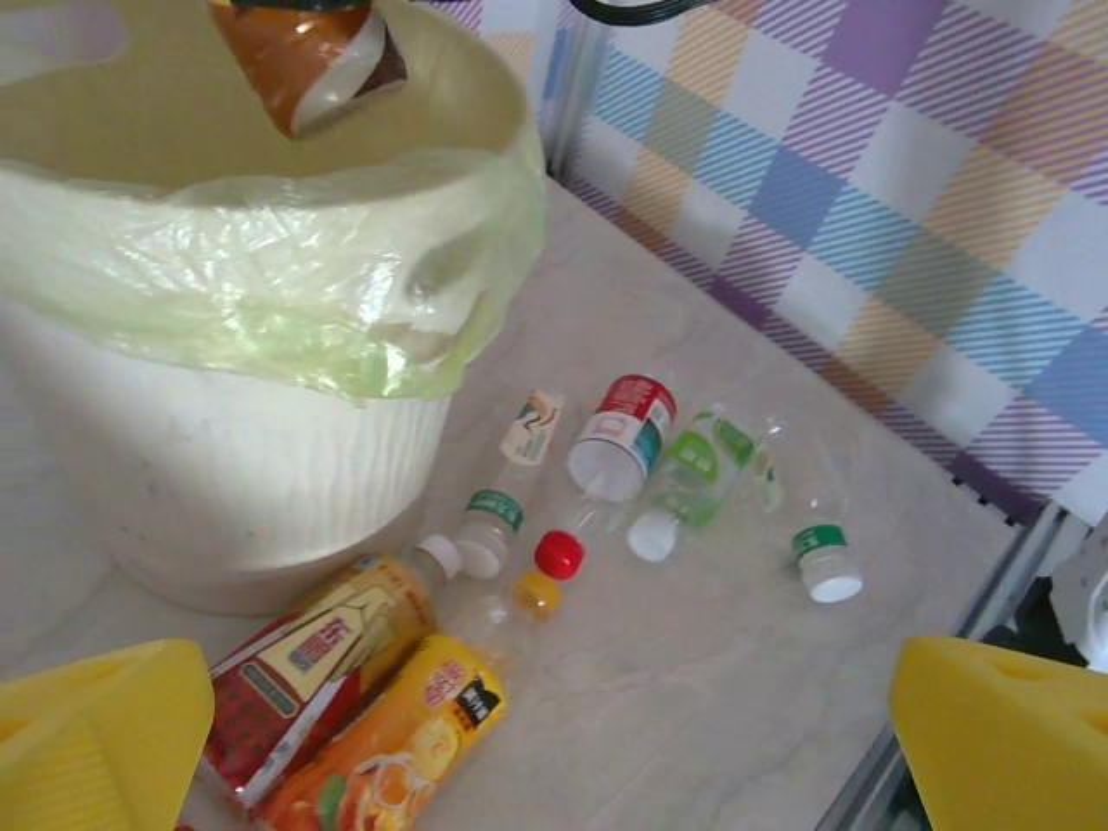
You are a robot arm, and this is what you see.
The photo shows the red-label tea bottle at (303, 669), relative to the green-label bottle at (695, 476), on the left.
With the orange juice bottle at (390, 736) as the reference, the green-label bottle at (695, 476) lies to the right in the picture.
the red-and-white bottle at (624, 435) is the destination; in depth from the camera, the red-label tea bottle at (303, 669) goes farther
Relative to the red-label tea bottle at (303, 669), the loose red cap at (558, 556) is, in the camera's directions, 132mm to the right, 35mm up and 111mm forward.
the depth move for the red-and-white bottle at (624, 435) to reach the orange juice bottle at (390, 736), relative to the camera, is closer
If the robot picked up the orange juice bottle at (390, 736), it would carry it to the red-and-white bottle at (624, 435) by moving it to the right in the frame.
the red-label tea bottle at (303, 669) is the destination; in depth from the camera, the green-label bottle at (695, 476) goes closer
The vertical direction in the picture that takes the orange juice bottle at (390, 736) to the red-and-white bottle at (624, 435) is up.
